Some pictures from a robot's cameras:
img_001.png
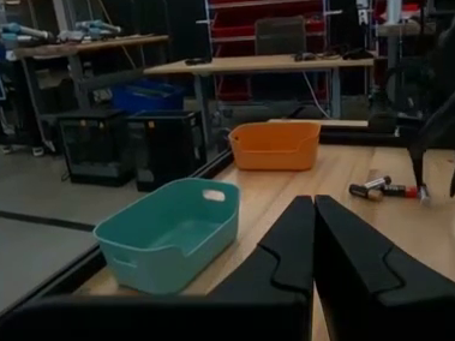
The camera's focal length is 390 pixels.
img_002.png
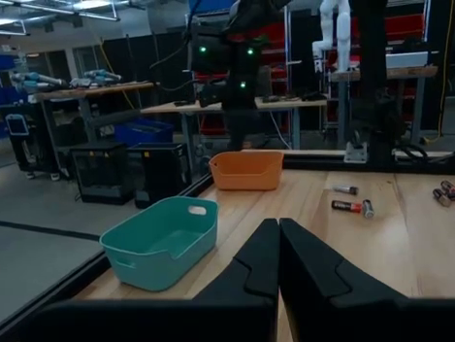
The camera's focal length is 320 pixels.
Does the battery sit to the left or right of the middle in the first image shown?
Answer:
right
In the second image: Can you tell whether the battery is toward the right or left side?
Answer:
right
